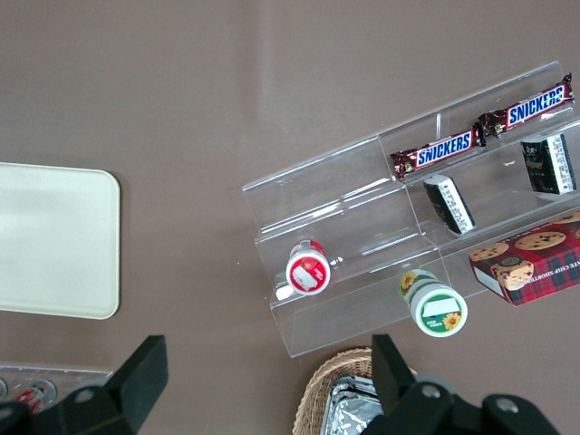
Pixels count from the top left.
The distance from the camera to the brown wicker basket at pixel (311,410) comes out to 23.2 inches.
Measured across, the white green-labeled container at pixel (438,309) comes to 1.9 inches.
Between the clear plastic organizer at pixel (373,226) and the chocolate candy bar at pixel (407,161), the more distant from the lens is the clear plastic organizer.
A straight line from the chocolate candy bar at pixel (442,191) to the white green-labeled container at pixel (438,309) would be 5.8 inches long.
